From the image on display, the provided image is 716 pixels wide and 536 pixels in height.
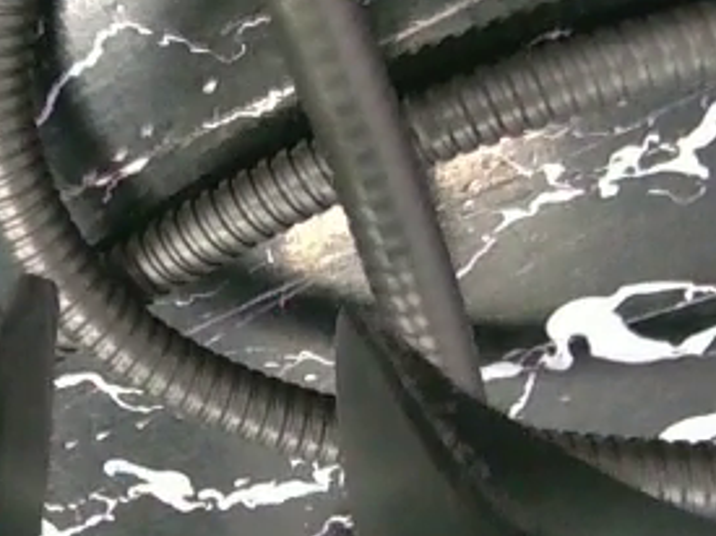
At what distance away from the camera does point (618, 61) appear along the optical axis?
176mm

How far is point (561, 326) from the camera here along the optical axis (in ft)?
0.704

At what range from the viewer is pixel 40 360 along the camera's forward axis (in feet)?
0.425

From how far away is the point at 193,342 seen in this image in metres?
0.192

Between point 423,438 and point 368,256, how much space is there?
0.257 feet

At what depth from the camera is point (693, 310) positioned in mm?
214

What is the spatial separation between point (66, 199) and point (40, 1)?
4.3 cm

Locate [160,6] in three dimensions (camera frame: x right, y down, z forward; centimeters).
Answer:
(-3.5, -4.6, 17.3)

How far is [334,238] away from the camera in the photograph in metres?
0.200

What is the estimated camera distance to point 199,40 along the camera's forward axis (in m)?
0.177

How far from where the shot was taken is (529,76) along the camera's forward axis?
0.176 meters

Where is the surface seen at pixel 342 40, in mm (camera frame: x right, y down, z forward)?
(-2, -33, 148)

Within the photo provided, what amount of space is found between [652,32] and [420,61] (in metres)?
0.038

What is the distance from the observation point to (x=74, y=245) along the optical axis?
17.7 centimetres

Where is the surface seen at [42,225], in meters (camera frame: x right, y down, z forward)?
(-0.055, -0.007, 0.172)

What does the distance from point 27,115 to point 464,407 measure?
101mm

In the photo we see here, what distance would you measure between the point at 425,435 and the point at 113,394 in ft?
0.467

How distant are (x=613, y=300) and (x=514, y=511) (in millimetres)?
142
